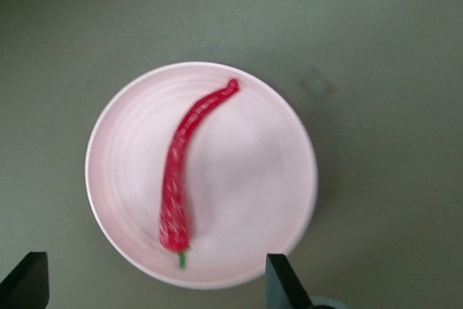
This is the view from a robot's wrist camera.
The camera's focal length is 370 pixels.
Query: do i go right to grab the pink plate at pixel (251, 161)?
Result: Yes
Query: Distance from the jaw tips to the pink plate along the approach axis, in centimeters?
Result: 16.5 cm
